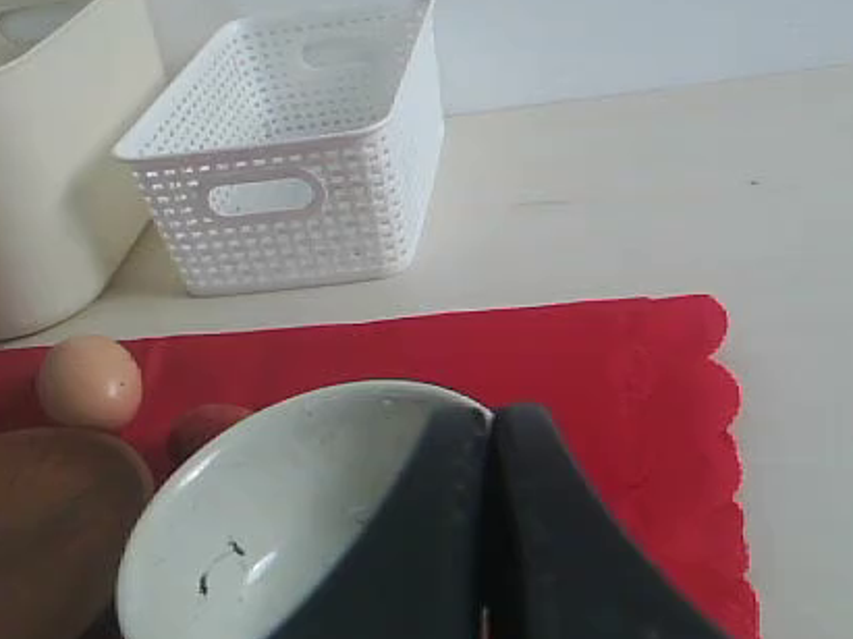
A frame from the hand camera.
Looking at the image, is the brown egg located at (x=86, y=382) situated on the gripper's left or right? -> Left, that's it.
Can you tell me the distance from the gripper's fingers to the white lattice basket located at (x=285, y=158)? I need it in cm. -> About 39.4 cm straight-line.
Ignoring left-right and up-down, how far ahead of the fingers along the gripper's pointing direction is the brown egg located at (x=86, y=382)? I need it in cm. -> Approx. 28.4 cm.
